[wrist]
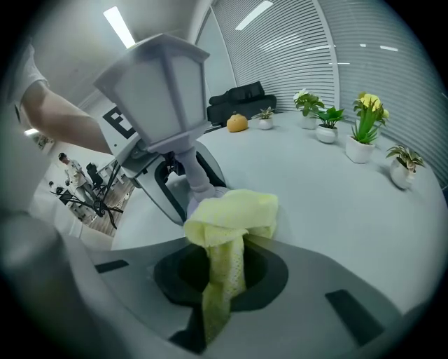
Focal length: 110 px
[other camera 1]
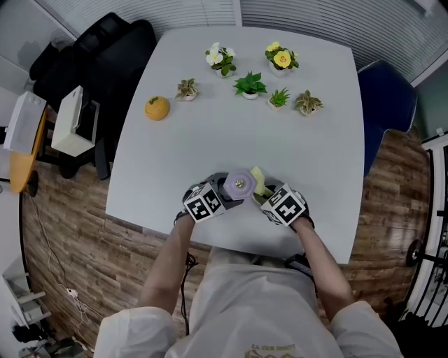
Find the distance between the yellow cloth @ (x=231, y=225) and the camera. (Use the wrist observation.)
about 0.084 m
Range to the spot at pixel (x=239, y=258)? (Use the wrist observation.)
about 0.075 m
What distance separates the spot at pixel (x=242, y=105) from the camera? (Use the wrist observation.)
about 0.857 m
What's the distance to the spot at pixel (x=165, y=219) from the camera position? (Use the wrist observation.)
about 0.157 m
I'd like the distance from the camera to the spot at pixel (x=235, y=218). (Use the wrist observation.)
about 0.086 m
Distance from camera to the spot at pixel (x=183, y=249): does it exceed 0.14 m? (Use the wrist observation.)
no
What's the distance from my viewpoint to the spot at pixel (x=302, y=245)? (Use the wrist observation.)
about 0.085 m
